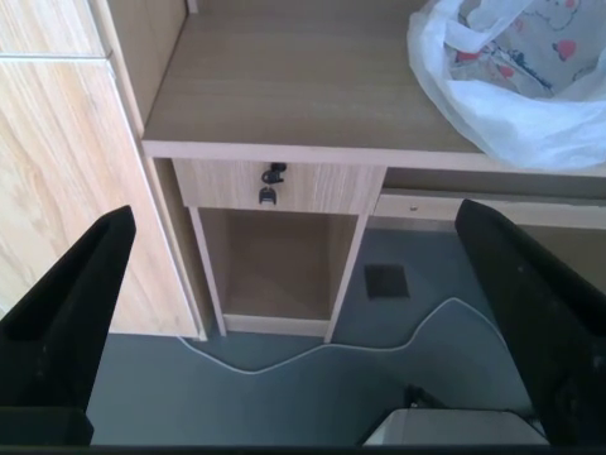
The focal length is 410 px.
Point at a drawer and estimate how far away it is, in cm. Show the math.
Location: (323, 188)
Edges: (180, 182), (379, 190)
Apparent span = sqrt((379 - 180)^2 + (190 - 182)^2) = 199 px
Physical span ≈ 29.3 cm
Depth = focal length * physical span / apparent span = 410 * 29.3 / 199 = 60.4 cm
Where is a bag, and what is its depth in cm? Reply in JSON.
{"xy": [523, 63], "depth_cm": 61.2}
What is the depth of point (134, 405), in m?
1.02
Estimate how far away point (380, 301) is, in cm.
118.0
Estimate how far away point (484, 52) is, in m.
0.62
